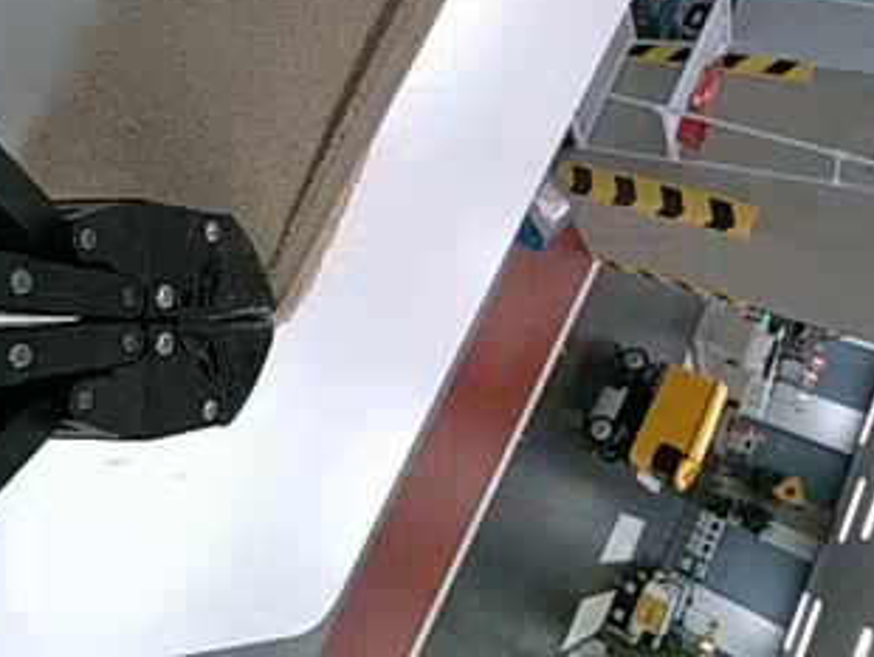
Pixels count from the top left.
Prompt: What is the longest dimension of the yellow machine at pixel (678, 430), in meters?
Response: 0.70

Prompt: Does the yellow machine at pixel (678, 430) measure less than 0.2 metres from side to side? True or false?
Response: false

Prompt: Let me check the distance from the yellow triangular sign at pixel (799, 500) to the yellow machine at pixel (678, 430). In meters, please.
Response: 0.78

